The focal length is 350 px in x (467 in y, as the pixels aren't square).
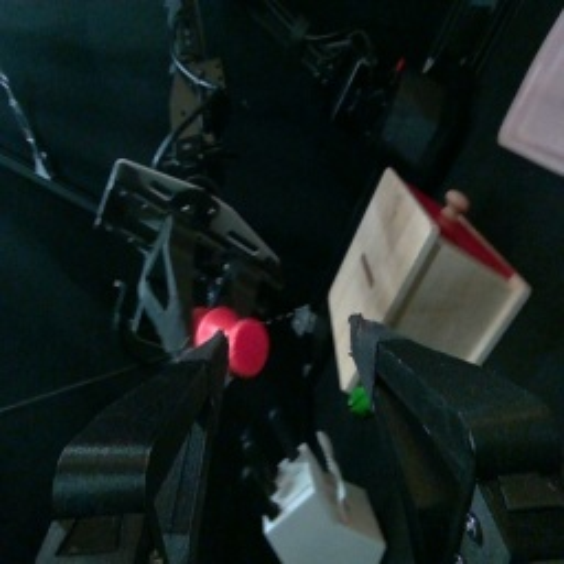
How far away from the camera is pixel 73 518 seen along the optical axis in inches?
2.69

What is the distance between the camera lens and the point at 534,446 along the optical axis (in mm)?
72

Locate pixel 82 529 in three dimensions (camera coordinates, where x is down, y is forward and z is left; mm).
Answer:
(37, 68, 40)

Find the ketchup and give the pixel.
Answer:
(230, 344)

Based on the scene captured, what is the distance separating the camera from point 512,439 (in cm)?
7.2

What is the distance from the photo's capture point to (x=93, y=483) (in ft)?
0.225

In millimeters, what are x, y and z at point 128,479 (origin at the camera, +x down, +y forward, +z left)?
(29, 69, 31)

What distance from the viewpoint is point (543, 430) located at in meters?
0.072

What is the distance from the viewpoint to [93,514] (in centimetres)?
6.9

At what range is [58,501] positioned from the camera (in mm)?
68

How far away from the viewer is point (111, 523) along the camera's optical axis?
0.069 meters
